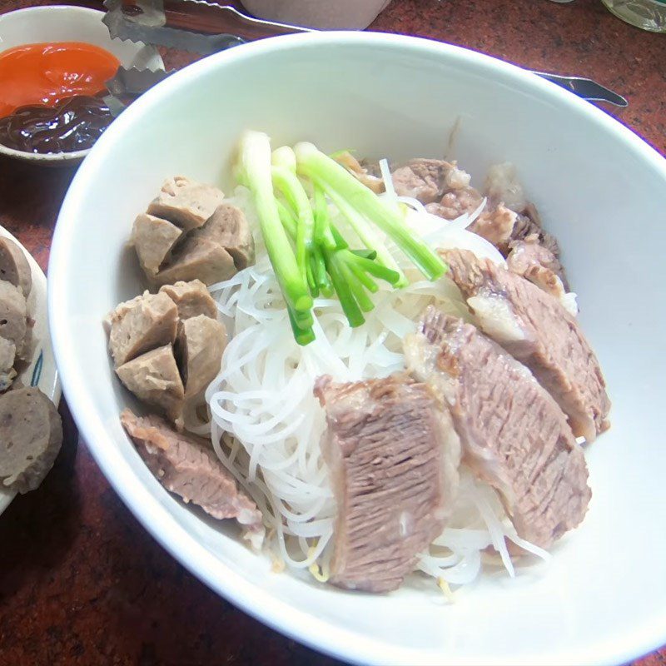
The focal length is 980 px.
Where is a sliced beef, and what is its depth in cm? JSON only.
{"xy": [504, 425], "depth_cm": 24.3}
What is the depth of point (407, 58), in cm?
27.9
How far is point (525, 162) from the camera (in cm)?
29.7
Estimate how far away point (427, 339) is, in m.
0.248
